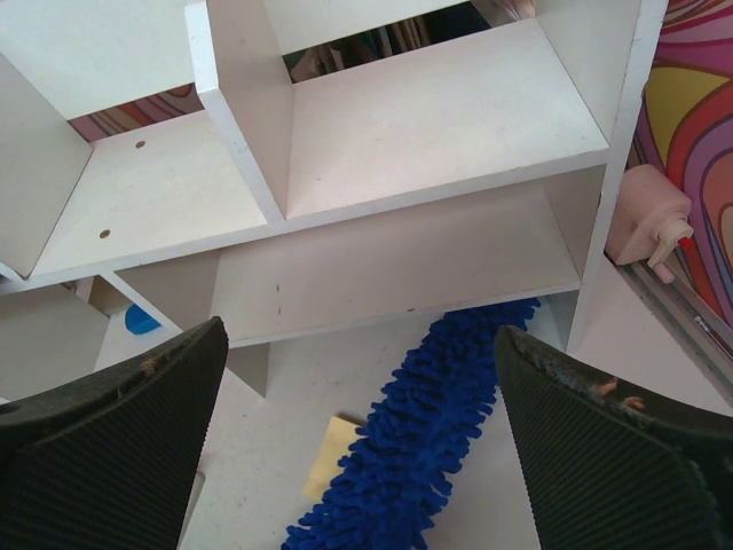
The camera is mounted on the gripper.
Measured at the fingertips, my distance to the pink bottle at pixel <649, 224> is 15 inches.
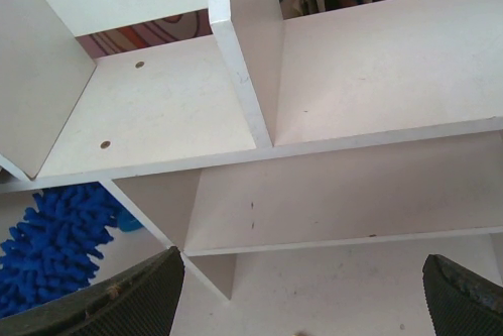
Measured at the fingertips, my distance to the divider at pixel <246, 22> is 6 inches.
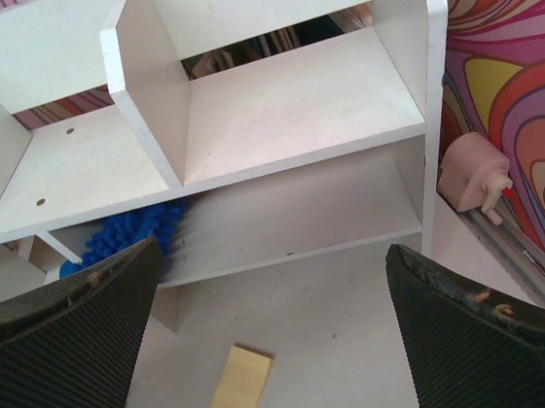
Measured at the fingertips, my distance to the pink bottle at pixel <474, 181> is 15 inches.
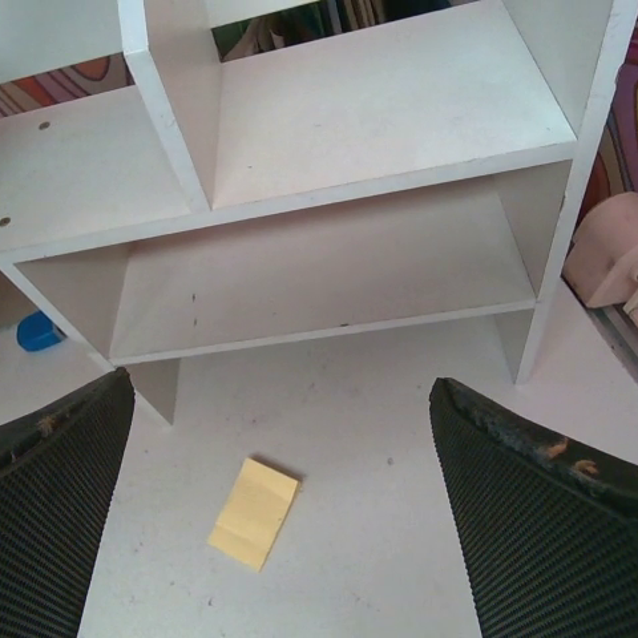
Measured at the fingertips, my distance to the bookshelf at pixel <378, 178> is 6 inches.
